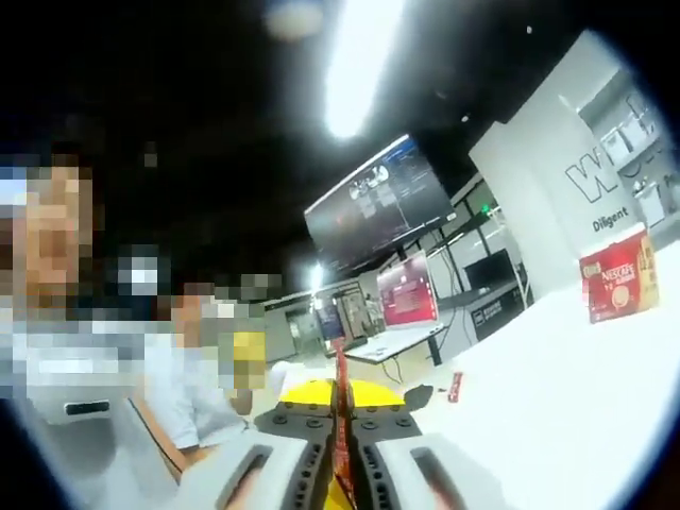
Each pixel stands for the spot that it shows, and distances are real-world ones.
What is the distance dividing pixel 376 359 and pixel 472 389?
0.256 meters

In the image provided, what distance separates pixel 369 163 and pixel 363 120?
154.4cm

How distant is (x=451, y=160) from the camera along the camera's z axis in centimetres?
264.1

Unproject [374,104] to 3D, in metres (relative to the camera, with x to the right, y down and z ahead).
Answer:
(0.314, -1.596, 1.665)

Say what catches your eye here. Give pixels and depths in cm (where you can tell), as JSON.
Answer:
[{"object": "red Nescafe box", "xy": [618, 278]}, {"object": "small red packet", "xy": [454, 387], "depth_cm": 42.5}]

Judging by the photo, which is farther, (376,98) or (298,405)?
(376,98)

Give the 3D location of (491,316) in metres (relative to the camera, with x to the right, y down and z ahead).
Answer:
(1.613, 0.454, 2.002)

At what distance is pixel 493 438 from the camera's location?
19.8cm

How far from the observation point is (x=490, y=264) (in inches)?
113.70

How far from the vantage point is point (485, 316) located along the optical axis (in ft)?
6.539

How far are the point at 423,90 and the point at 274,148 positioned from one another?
159.7 cm

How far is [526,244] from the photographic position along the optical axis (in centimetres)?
195.7

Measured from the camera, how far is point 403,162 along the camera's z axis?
2.254 ft

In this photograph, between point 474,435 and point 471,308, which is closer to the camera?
point 474,435

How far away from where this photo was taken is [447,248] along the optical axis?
424.2 centimetres

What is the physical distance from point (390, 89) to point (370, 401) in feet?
7.464

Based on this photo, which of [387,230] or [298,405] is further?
[387,230]

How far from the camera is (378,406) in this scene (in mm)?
78
